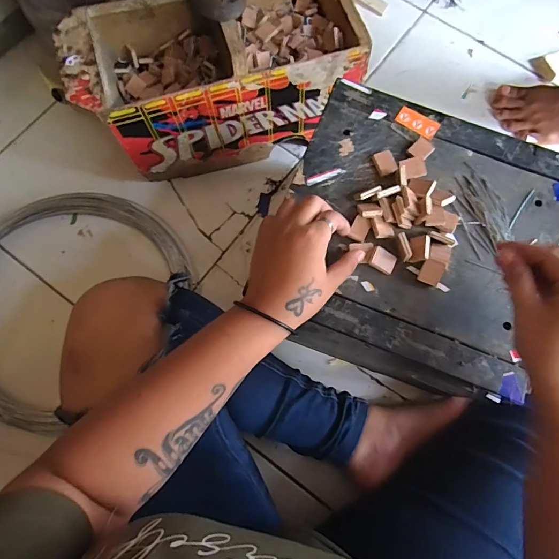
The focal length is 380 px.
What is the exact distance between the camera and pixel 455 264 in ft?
1.23

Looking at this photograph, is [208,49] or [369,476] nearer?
[369,476]

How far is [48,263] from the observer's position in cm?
61.2

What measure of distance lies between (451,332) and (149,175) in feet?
1.60

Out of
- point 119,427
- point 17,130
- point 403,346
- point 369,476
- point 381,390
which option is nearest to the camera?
point 119,427

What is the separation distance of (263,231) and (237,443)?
0.820 feet

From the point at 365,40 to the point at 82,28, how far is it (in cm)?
35.9

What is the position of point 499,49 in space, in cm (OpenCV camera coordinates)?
(41.2, -43.0, 71.0)

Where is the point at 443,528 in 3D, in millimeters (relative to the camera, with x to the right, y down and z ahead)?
(174, 264, 391)

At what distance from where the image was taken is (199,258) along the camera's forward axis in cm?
59.2

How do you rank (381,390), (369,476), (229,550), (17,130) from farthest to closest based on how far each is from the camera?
(17,130)
(381,390)
(369,476)
(229,550)

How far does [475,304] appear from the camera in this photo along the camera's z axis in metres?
0.36

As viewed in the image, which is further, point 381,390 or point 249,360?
point 381,390

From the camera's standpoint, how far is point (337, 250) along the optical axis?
382 mm

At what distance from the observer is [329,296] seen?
33.3cm

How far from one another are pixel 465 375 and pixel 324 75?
0.41 meters

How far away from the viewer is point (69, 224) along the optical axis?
24.20 inches

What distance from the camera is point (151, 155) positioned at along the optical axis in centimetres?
55.6

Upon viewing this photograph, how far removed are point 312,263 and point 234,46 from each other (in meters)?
0.29

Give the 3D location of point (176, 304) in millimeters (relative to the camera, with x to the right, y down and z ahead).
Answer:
(-114, 29, 430)

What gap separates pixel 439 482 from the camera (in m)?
0.42

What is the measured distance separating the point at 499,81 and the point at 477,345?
1.897 feet

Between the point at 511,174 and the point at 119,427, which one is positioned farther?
the point at 511,174
